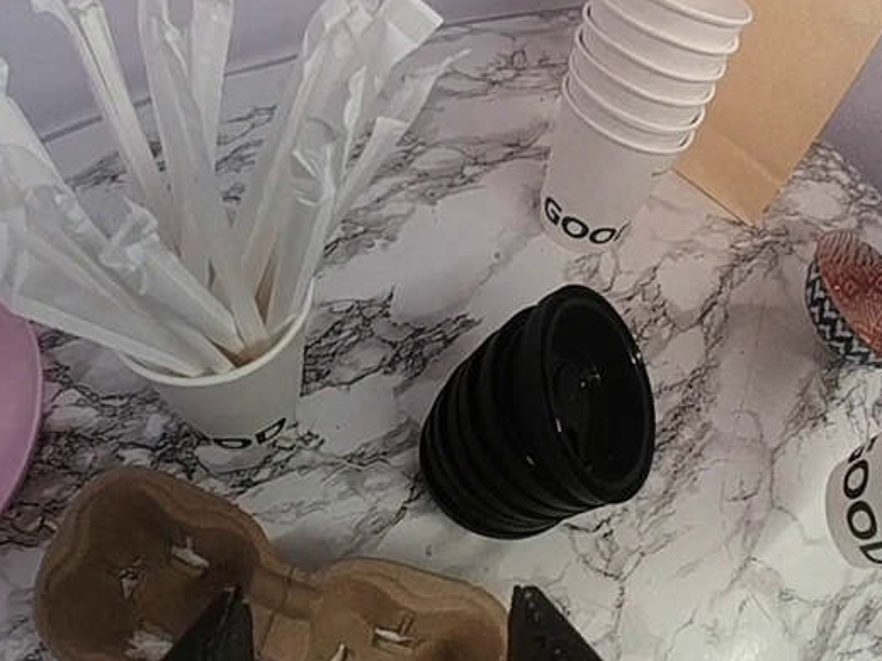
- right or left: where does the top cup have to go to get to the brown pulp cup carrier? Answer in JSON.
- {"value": "left"}
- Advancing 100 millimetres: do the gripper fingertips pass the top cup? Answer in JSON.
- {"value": false}
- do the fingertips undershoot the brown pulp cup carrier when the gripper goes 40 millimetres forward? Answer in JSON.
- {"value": true}
